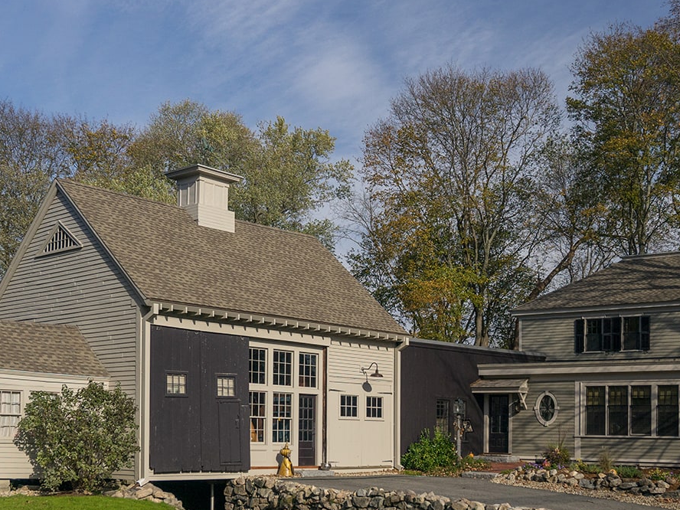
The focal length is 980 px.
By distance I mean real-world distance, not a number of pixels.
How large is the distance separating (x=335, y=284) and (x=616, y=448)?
1049 cm

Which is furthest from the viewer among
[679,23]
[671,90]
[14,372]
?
[671,90]

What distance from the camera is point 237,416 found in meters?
24.4

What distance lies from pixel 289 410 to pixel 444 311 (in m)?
20.8

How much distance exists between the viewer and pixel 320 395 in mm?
27022

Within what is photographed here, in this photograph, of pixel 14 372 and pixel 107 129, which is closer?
pixel 14 372

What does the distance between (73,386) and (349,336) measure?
8.40 m

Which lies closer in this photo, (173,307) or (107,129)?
(173,307)

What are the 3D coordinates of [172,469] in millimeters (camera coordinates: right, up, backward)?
(-3891, -5000, -22901)

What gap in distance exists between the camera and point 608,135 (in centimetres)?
4574

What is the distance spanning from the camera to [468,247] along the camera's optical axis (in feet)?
157

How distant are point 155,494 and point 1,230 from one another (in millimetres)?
23660

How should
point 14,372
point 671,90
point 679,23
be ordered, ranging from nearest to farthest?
point 14,372, point 679,23, point 671,90

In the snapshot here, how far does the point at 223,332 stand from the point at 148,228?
3829 mm

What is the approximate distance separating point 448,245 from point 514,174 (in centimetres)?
476

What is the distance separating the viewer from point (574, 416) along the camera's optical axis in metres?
32.3

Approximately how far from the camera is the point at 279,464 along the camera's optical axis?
83.6ft

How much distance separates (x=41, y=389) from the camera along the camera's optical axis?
73.1 ft

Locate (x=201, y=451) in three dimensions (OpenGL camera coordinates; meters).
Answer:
(-3.32, -4.70, -23.54)

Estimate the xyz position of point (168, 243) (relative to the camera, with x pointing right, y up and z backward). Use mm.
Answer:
(-4544, 314, -26179)

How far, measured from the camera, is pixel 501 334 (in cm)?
5068

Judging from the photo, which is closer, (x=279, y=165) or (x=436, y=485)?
(x=436, y=485)

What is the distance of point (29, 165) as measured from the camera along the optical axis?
46.5m
